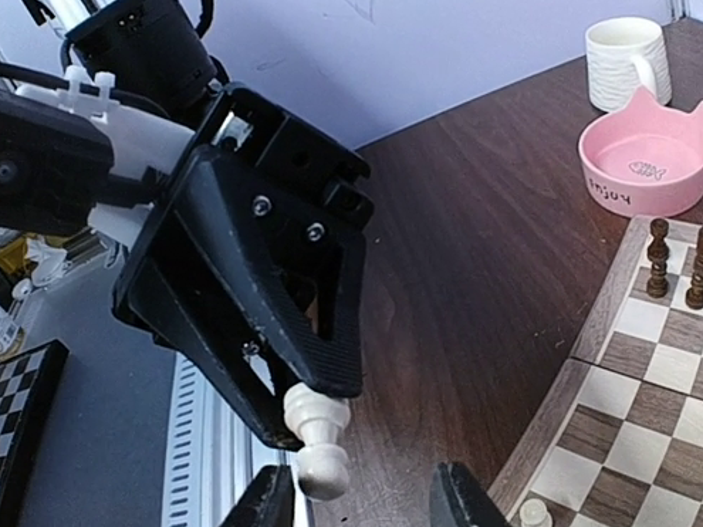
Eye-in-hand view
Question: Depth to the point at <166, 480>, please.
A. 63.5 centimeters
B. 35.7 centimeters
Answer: B

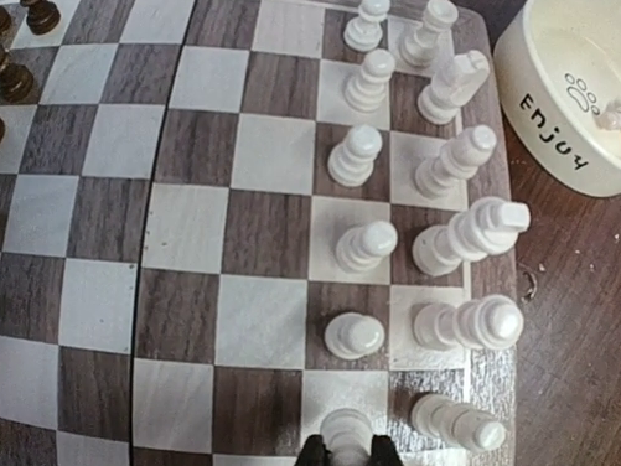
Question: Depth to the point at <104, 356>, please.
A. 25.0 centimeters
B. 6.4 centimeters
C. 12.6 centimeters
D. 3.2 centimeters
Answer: C

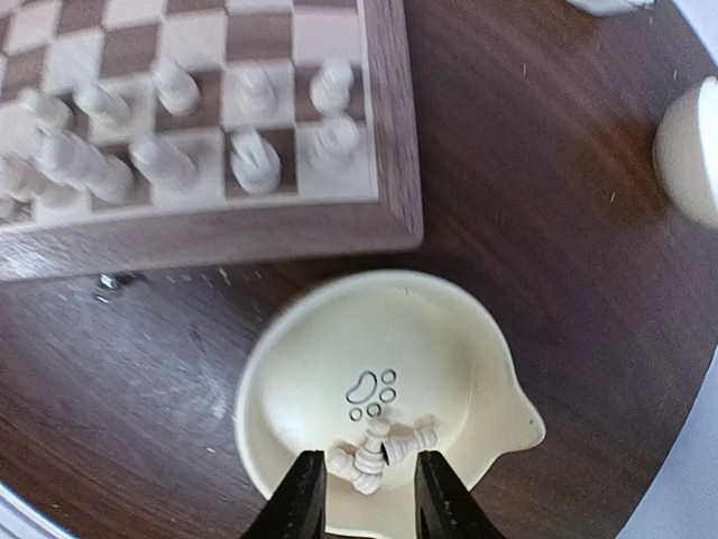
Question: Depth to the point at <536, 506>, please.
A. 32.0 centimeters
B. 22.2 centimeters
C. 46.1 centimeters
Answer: B

